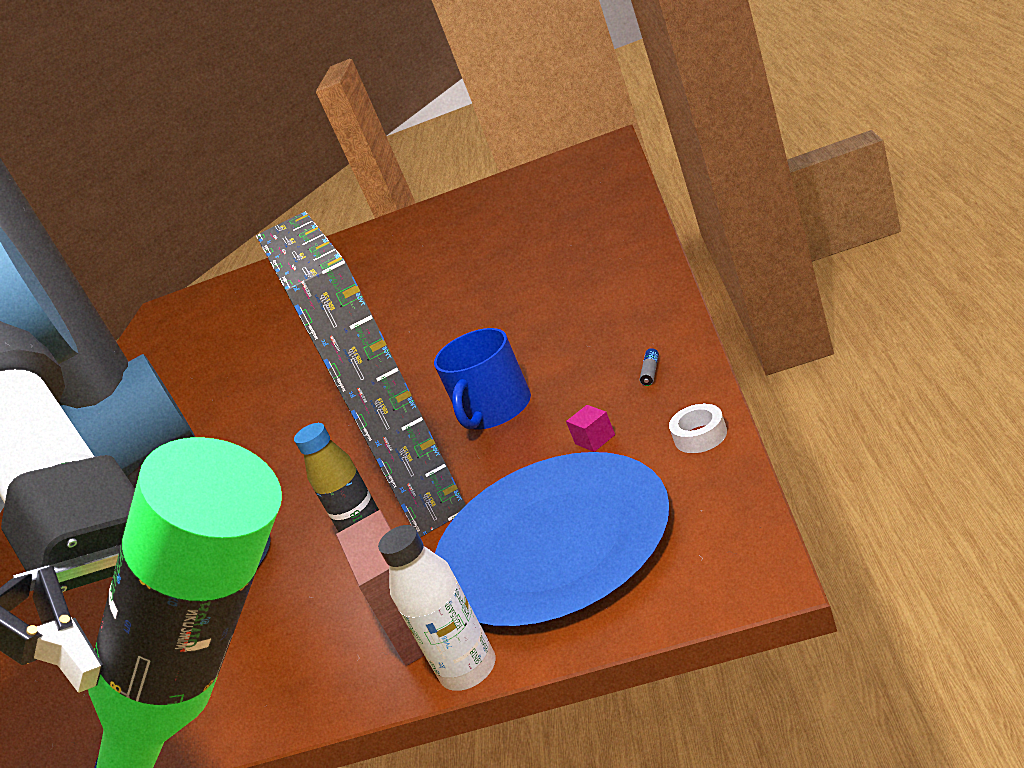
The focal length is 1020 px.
The camera is separated from the bottle at (334, 477) by 93.1 centimeters.
The camera is separated from the block at (590, 428) by 97.2 centimeters.
The camera is separated from the spot at (405, 654) by 82.2 centimeters.
The camera is separated from the spot at (630, 412) by 101.7 centimeters.
The camera is separated from the spot at (850, 19) by 416.1 centimeters.
The camera is separated from the spot at (861, 692) by 150.8 centimeters.
The 3D distance between the block at (590, 428) and the bottle at (334, 477) comes to 24.4 centimeters.
The spot at (764, 474) has a depth from the camera of 86.5 centimeters.
